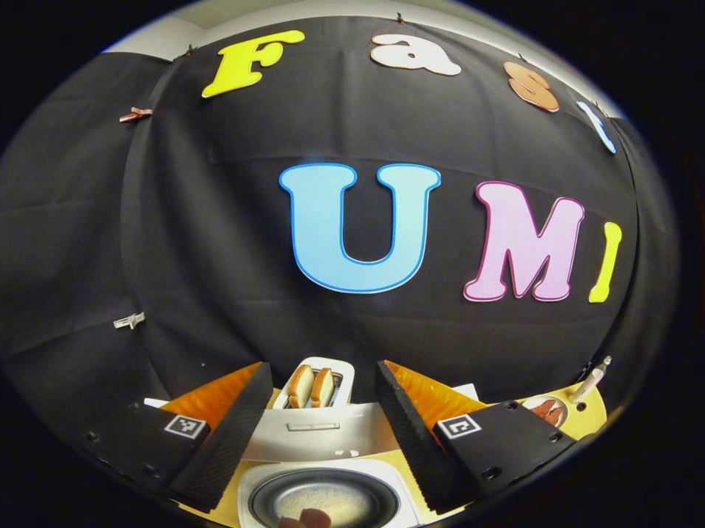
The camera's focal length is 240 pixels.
Depth of point [436, 312] from the viewer, in cm?
Answer:
49.3 cm
Which is closer to where the photo was taken from, point [459, 241] or point [337, 353]?
Answer:
point [459, 241]
Taking depth into account, what's the distance between point [436, 312] and point [232, 301], in cm?
Answer:
48.4 cm
Please tell me the depth of point [232, 301] as seen from the camera. I need it in cm.
Answer:
51.6 cm
How far off is point [320, 233] from whoever took this picture, in cm?
Answer:
46.7 cm
